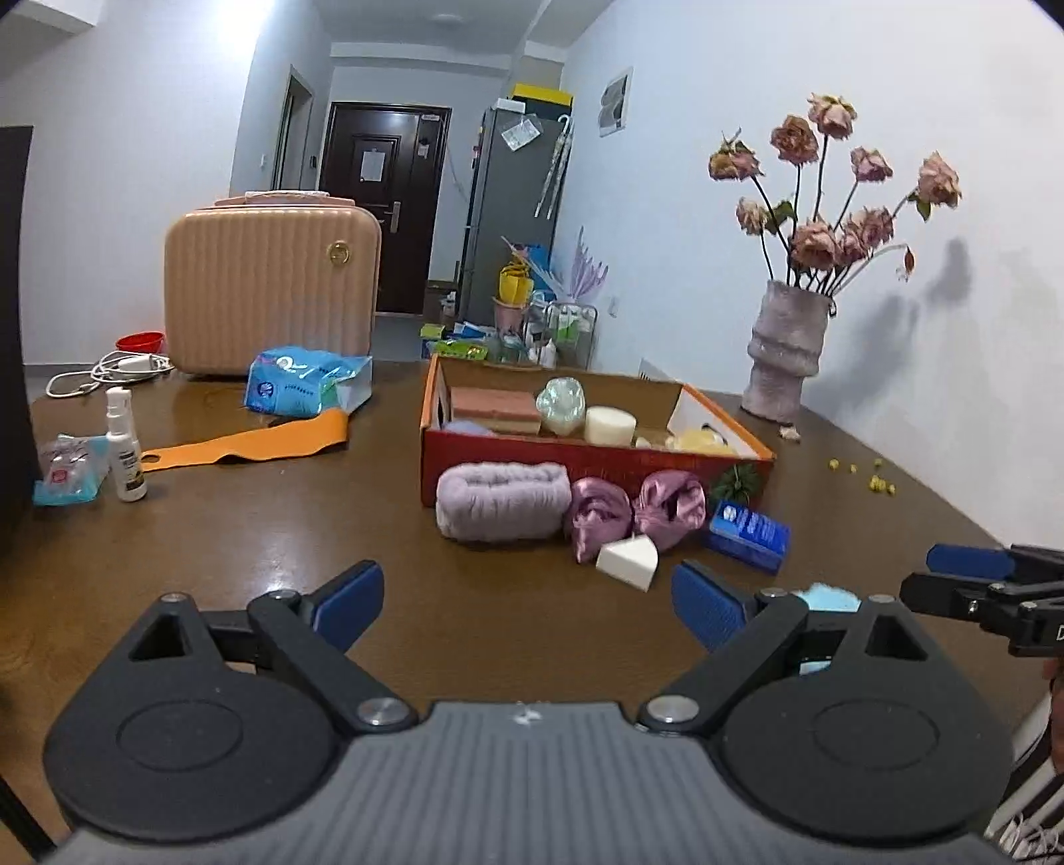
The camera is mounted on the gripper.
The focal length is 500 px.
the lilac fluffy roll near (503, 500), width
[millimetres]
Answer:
roughly 59 millimetres
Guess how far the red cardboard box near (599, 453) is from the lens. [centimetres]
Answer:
40 centimetres, roughly.
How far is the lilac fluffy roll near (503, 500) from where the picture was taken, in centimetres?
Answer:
Roughly 35 centimetres from the viewpoint.
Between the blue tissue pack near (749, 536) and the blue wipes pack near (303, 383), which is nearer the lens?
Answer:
The blue tissue pack is closer to the camera.
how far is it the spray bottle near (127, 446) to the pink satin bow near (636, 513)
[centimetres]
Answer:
Around 42 centimetres, point to point.
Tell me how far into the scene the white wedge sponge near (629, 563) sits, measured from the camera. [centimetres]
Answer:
It's 35 centimetres away.
